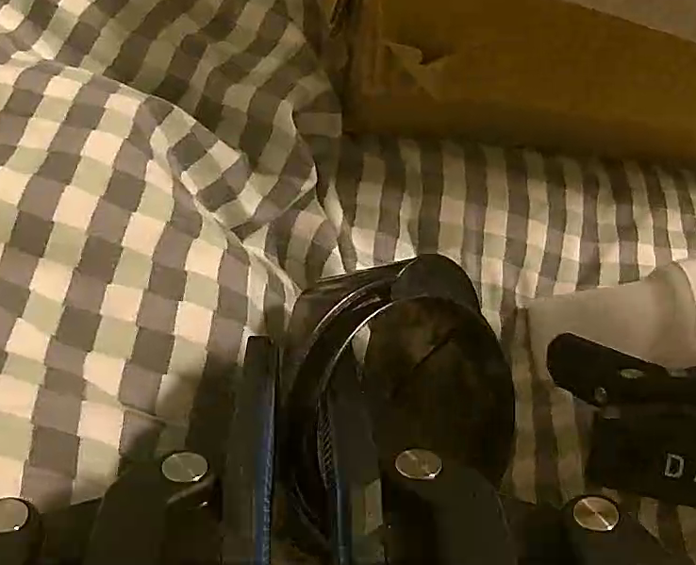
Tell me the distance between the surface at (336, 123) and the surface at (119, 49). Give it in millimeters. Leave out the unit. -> 85
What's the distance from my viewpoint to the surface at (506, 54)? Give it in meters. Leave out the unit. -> 0.178
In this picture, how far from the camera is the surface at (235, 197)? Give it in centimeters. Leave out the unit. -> 19.4
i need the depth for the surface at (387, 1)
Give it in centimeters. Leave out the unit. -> 15.9
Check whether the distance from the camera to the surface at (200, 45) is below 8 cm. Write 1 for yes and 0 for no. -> 0
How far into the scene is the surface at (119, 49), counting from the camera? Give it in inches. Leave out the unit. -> 7.1
